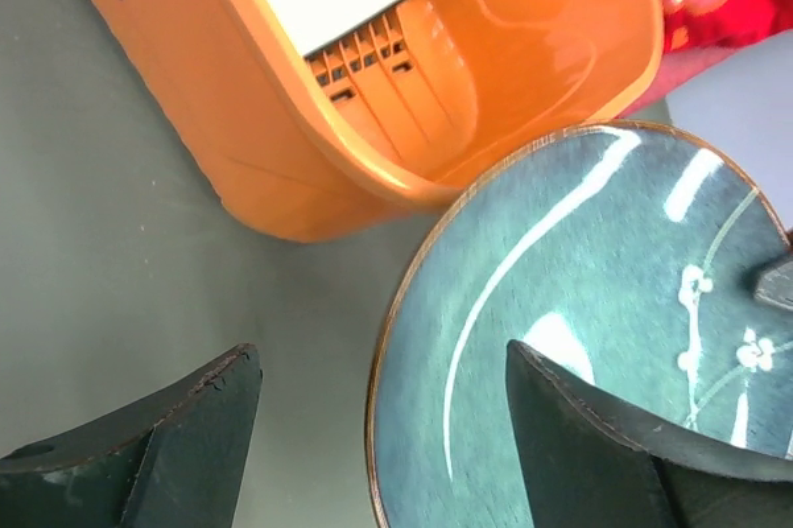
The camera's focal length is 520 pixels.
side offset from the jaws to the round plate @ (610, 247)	right by 9 cm
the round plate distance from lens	20 cm
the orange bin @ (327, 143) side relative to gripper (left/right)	left
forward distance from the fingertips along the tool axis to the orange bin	7 cm
